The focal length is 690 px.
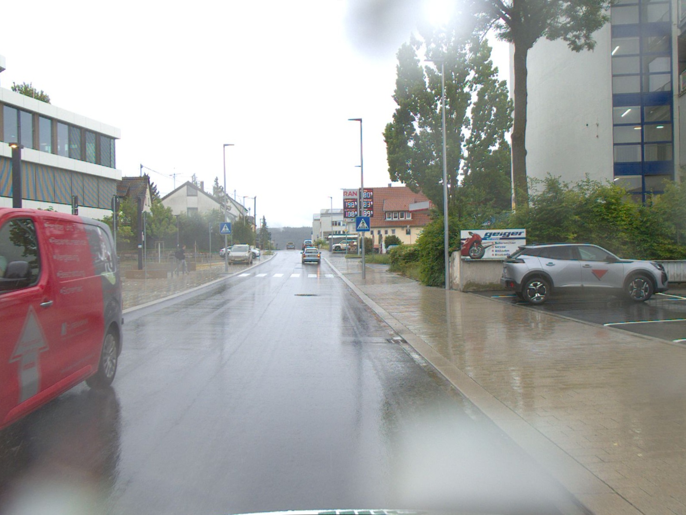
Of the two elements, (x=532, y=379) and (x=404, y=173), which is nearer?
(x=532, y=379)

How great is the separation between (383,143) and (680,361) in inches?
1090

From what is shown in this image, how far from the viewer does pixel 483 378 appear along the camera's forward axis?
8.43 meters

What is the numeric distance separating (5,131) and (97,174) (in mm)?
13199

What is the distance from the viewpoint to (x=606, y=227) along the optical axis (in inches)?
942

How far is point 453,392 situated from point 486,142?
31.6 meters

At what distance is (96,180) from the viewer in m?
69.8

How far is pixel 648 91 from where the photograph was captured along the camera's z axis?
31.7 meters

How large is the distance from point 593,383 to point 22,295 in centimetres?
591

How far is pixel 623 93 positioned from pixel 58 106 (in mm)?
49917

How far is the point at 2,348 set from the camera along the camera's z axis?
492cm

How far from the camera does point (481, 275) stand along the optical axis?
2409 cm

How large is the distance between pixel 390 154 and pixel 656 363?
94.8 feet

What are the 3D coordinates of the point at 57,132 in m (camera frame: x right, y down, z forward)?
(-26.22, -10.91, 63.32)

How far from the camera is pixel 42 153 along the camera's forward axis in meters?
60.2

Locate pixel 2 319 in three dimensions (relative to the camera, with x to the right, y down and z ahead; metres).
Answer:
(-2.47, 0.43, 4.99)

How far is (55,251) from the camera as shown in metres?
6.47

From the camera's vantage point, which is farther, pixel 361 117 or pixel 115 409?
pixel 361 117

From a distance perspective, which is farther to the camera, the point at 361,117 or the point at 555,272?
the point at 361,117

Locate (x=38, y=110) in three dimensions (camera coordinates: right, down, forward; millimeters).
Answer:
(-26457, -12168, 59838)

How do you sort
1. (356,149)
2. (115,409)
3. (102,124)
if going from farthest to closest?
1. (102,124)
2. (356,149)
3. (115,409)

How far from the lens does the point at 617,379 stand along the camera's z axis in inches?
315

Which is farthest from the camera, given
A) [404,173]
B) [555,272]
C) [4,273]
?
[404,173]
